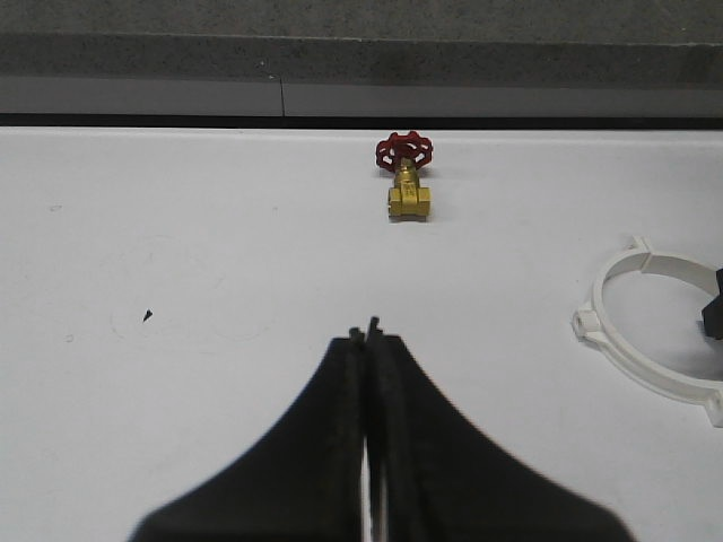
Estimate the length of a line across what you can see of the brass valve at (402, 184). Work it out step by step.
Physical size ≈ 7.3 cm
Edges: (402, 216), (404, 136)
Size in the image = √((404 - 402)² + (216 - 136)²) = 80 px
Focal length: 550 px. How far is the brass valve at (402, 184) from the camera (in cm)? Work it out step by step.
Distance = focal length × physical size / size in the image = 550 × 7.3 / 80 = 50.2 cm
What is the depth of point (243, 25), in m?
0.498
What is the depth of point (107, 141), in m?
0.537
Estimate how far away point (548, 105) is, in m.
0.554
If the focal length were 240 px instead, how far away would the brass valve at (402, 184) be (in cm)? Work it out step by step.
Distance = focal length × physical size / size in the image = 240 × 7.3 / 80 = 21.9 cm
